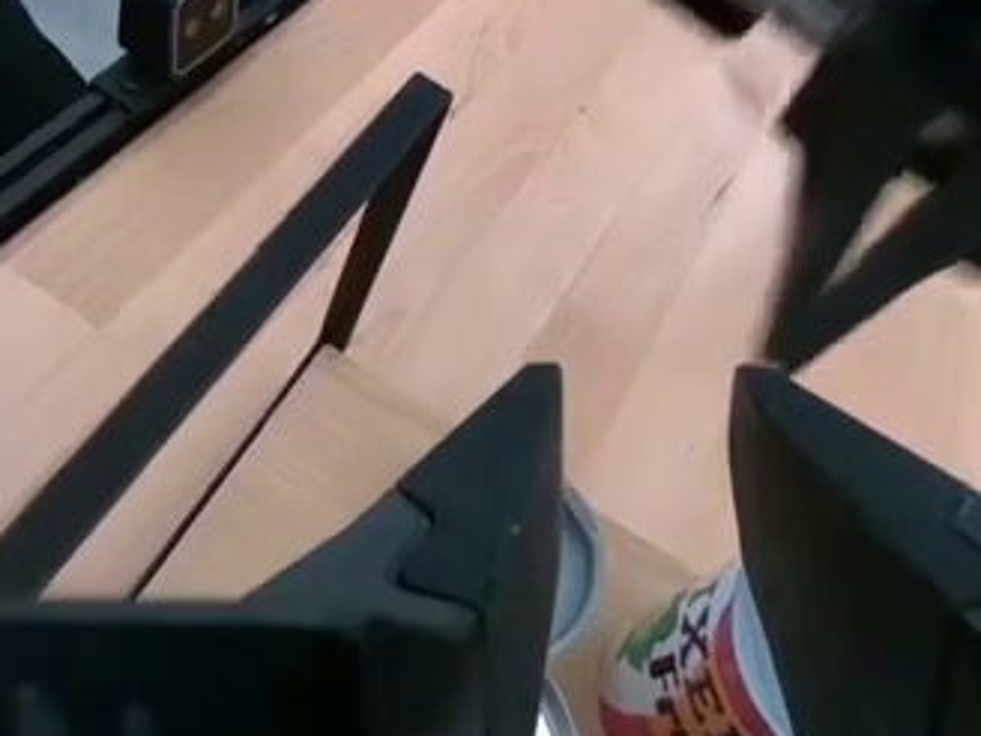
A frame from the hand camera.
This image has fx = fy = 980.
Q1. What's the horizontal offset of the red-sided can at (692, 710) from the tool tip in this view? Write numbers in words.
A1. Three centimetres to the right

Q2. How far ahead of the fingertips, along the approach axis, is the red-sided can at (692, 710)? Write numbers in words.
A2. Ten centimetres

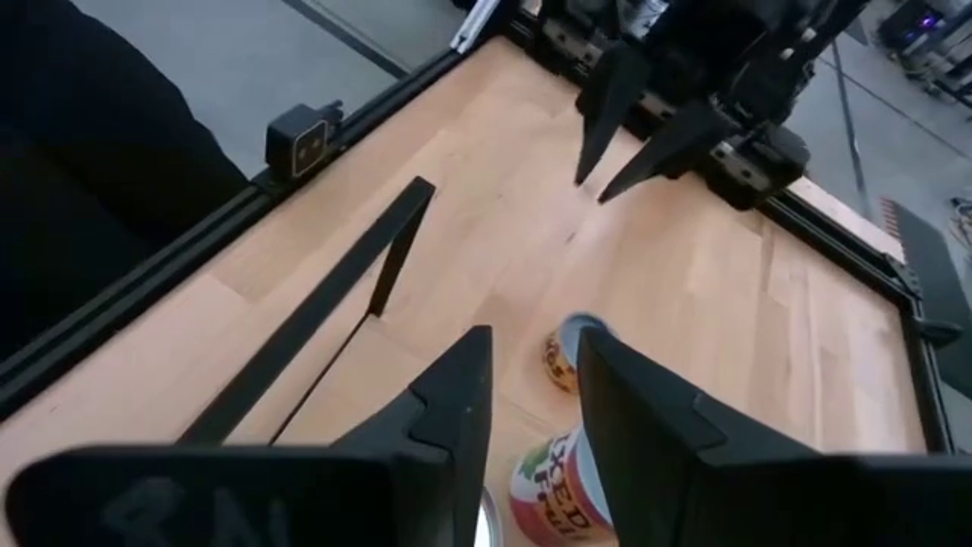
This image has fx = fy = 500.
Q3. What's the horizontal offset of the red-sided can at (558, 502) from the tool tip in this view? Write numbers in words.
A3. Three centimetres to the right

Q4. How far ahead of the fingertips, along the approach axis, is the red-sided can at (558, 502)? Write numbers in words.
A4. Ten centimetres

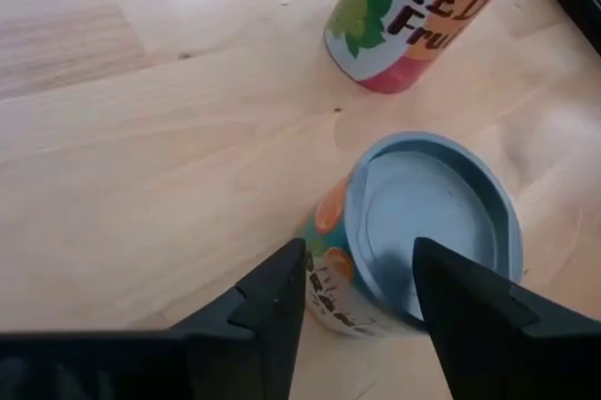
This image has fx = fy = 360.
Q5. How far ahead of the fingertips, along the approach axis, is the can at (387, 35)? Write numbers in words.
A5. Nine centimetres

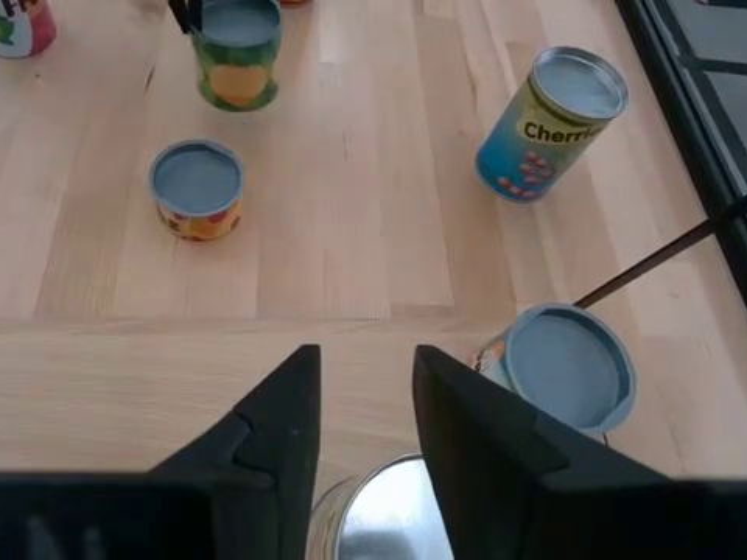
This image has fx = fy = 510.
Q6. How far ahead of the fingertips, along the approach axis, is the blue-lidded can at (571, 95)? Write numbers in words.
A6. Twenty-six centimetres

